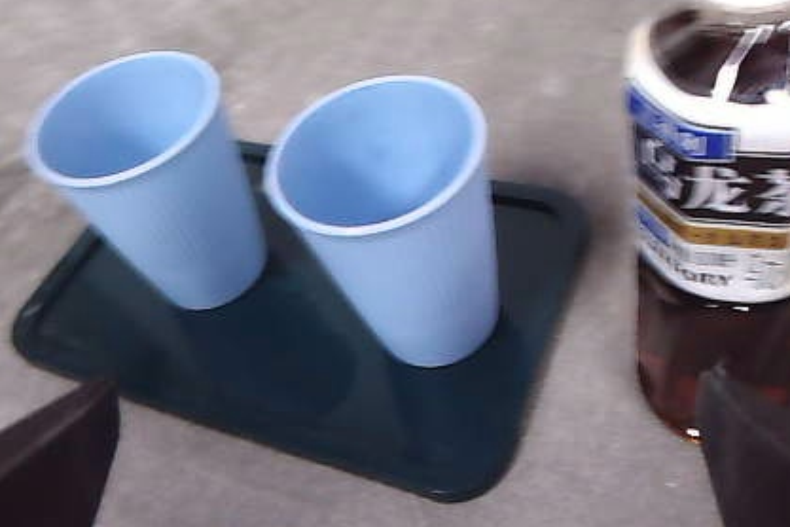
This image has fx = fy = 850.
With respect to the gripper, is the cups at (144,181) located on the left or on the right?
I'd say left.
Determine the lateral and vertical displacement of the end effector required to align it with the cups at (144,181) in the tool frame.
It's 10.5 centimetres to the left and 4.6 centimetres down in the gripper's frame.
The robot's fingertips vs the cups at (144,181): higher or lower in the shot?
In the shot, the robot's fingertips appear lower than the cups at (144,181).
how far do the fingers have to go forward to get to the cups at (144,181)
21.7 centimetres along the approach axis.
